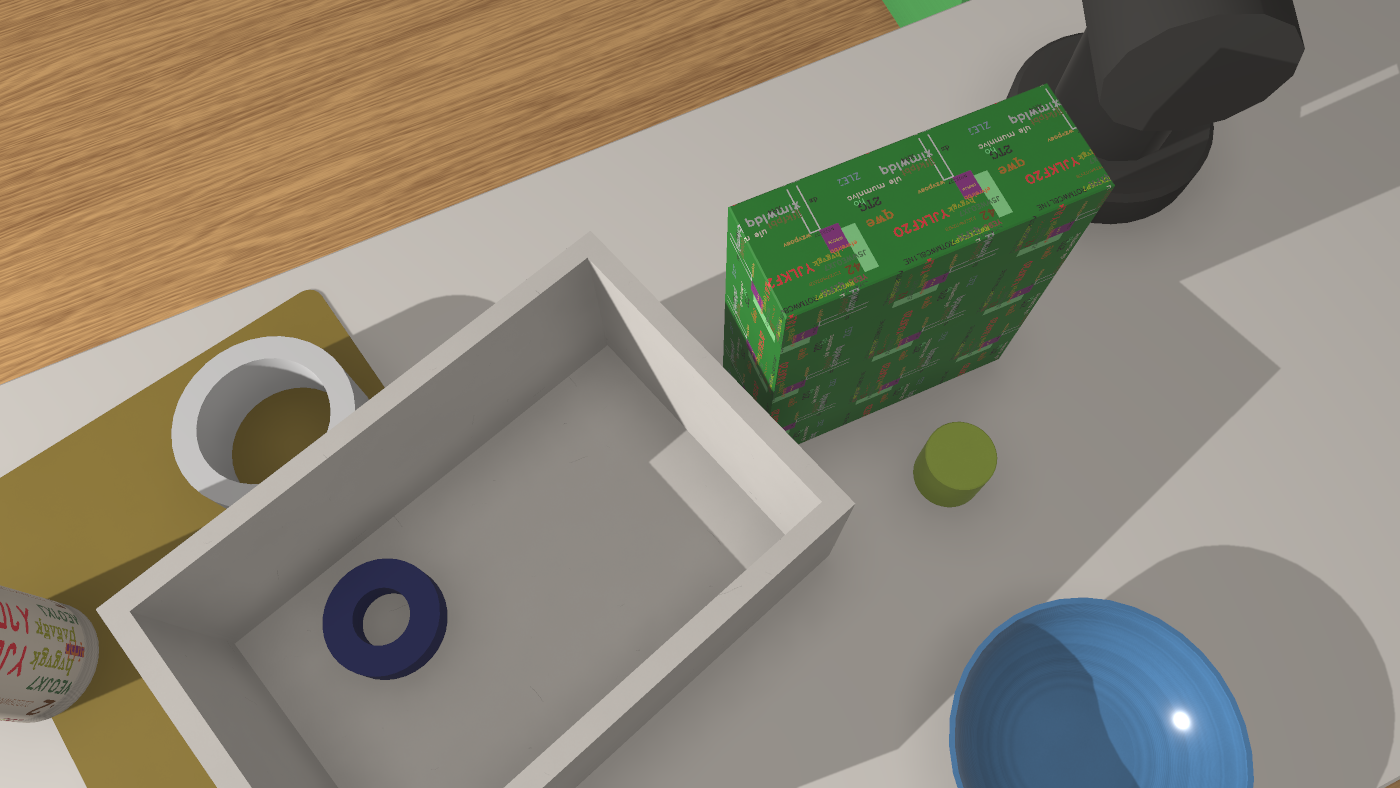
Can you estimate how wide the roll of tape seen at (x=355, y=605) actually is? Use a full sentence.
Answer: Width-wise, the roll of tape seen at (x=355, y=605) comes in at 69 mm.
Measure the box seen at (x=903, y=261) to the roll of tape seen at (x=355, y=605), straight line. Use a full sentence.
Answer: From the box seen at (x=903, y=261) to the roll of tape seen at (x=355, y=605) it is 357 mm.
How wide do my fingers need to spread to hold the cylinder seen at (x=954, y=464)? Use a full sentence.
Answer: To grasp the cylinder seen at (x=954, y=464), the gripper must open about 51 mm.
